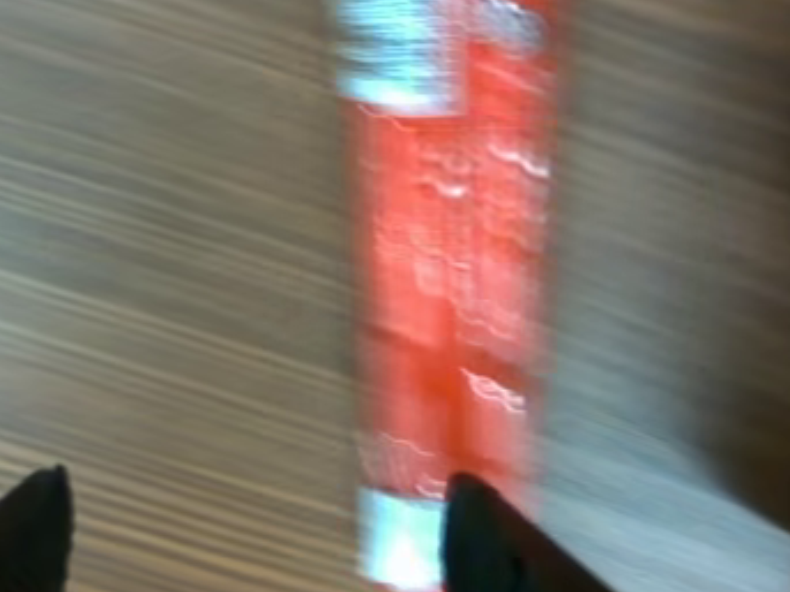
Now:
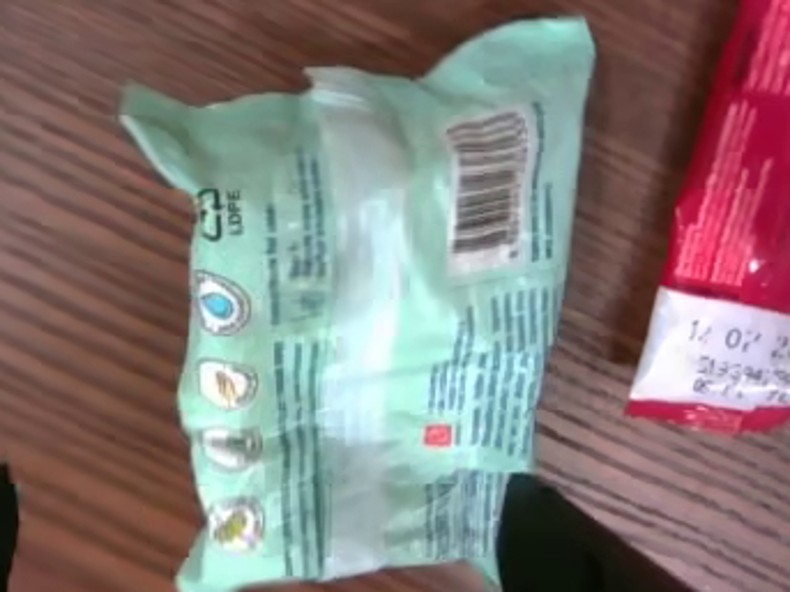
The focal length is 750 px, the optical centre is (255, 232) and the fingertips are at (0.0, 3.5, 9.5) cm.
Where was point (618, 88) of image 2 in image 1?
[281, 318]
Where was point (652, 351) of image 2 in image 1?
[373, 544]
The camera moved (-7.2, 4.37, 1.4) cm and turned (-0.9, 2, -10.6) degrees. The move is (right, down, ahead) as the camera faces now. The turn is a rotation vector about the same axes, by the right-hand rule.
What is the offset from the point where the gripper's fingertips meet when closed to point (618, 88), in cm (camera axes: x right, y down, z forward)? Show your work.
Match in image 1: (281, 318)
Lens distortion: small
With the camera's turn undone = (281, 318) rotated by (0.9, -2, 10.6) degrees = (240, 307)
Parallax in x = 240 − 618 = -378 px
Pixels from centre = 240 − 255 = -15 px
Depth = (focal length × move right − pixels from centre × move ahead) ÷ parallax = (750 × (-7.2) − (-15) × 1.4) ÷ (-378) = (-5400 − (-21)) ÷ (-378) = -5379 ÷ (-378) = 14.2 cm
Right of the camera = (x − centre x) × depth ÷ focal length = (618 − 255) × 14.2 ÷ 750 = 6.9 cm
Down from the camera = (y − centre y) × depth ÷ focal length = (88 − 232) × 14.2 ÷ 750 = -2.7 cm
Offset = (right, down, depth) − fingertips = (6.9, -2.7, 14.2) − (0.0, 3.5, 9.5) = (6.9, -6.2, 4.7) cm
Between the fingers? no
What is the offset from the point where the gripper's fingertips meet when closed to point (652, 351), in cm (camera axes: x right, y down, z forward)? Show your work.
Match in image 1: (373, 544)
Lens distortion: small
With the camera's turn undone = (373, 544) rotated by (0.9, -2, 10.6) degrees = (288, 543)
Parallax in x = 288 − 652 = -364 px
Pixels from centre = 288 − 255 = 33 px
Depth = (focal length × move right − pixels from centre × move ahead) ÷ parallax = (750 × (-7.2) − 33 × 1.4) ÷ (-364) = (-5400 − 46.2) ÷ (-364) = -5446.2 ÷ (-364) = 15.0 cm
Right of the camera = (x − centre x) × depth ÷ focal length = (652 − 255) × 15.0 ÷ 750 = 7.9 cm
Down from the camera = (y − centre y) × depth ÷ focal length = (351 − 232) × 15.0 ÷ 750 = 2.4 cm
Offset = (right, down, depth) − fingertips = (7.9, 2.4, 15.0) − (0.0, 3.5, 9.5) = (7.9, -1.1, 5.5) cm
Between the fingers? no
